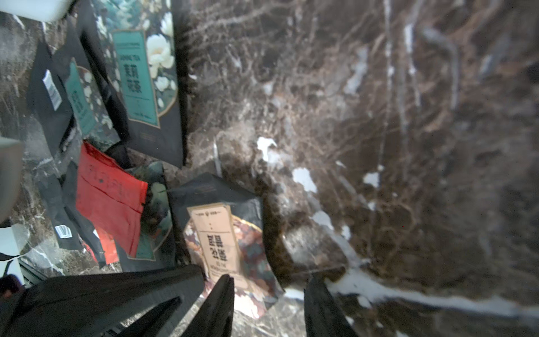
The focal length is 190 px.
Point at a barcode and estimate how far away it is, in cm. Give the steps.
Position in the image: (47, 80)
Edges: (45, 73), (58, 106)
Apparent size = √((58 - 45)² + (106 - 73)²) = 35 px
True size ≈ 3.6 cm
Distance from the camera = focal length × true size / apparent size = 190 × 3.6 / 35 = 19.5 cm
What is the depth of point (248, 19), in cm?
8.7
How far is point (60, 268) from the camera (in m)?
0.290
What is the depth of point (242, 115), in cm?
9.8
